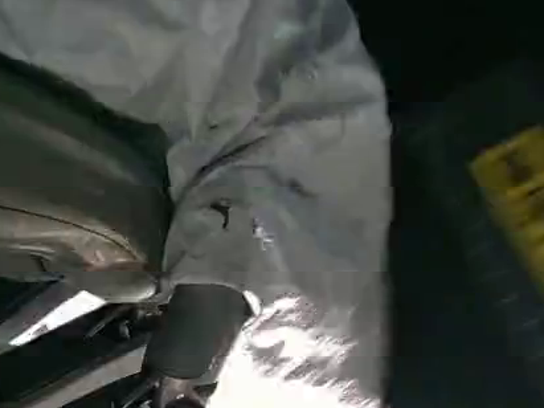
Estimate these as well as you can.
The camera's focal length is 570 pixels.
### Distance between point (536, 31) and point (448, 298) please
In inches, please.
roughly 4.4 inches

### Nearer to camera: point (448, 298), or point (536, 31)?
point (448, 298)

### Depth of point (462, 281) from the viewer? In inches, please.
roughly 8.4 inches

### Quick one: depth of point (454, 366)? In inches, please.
roughly 8.0 inches

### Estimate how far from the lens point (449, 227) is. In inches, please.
roughly 8.8 inches

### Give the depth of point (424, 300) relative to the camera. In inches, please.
roughly 8.4 inches

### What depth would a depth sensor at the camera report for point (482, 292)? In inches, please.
roughly 8.3 inches

